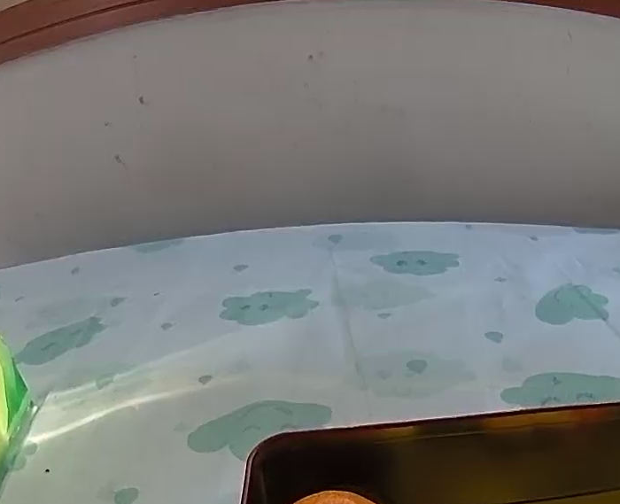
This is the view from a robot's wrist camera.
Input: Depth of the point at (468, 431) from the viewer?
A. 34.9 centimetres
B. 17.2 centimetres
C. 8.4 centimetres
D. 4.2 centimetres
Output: B
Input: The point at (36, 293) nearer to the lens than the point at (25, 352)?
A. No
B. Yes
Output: A
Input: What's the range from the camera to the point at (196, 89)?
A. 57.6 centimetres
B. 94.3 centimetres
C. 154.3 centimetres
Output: A
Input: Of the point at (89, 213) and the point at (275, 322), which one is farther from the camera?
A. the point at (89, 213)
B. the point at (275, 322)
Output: A
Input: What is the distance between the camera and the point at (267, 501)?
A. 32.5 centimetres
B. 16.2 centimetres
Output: B
